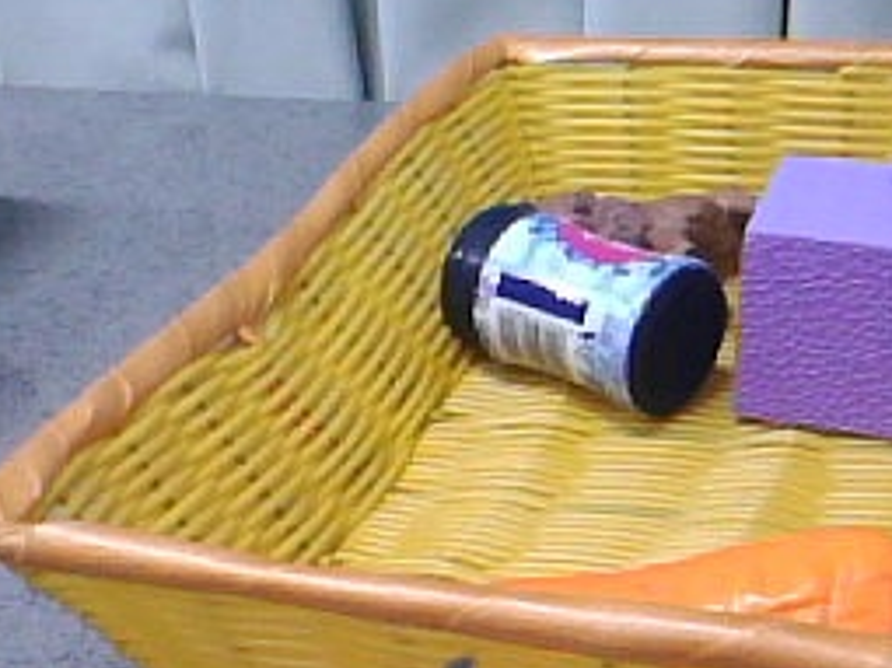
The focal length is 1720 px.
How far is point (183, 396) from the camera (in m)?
0.425
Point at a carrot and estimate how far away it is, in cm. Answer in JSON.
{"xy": [837, 575], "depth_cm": 35.4}
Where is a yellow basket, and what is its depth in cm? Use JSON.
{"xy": [285, 505], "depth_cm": 44.3}
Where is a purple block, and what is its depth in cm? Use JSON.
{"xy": [862, 246], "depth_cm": 46.4}
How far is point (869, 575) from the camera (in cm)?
35.2
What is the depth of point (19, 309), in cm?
62.6
